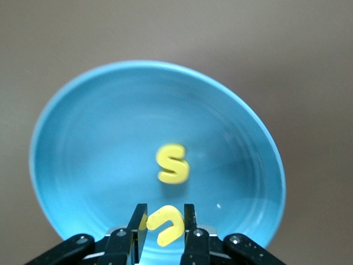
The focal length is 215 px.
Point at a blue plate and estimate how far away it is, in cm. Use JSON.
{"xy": [99, 143], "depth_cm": 17.5}
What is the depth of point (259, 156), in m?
0.147
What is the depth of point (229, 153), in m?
0.160
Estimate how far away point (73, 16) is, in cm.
15.2
